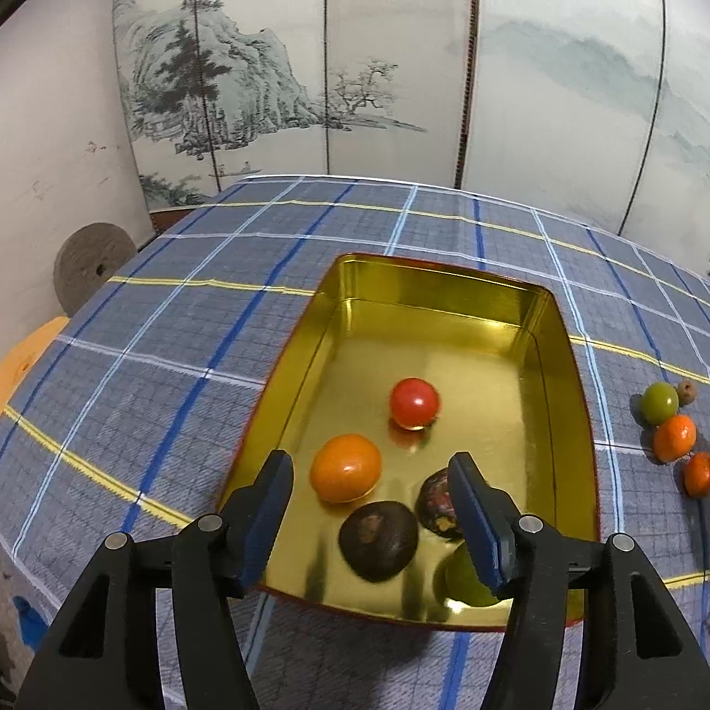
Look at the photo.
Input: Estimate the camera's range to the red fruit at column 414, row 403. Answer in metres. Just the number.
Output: 0.193
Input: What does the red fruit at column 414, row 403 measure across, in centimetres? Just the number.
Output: 3.2
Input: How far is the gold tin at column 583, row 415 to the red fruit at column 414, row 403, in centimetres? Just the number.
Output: 10.1
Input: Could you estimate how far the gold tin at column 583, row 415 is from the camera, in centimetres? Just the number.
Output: 16.1
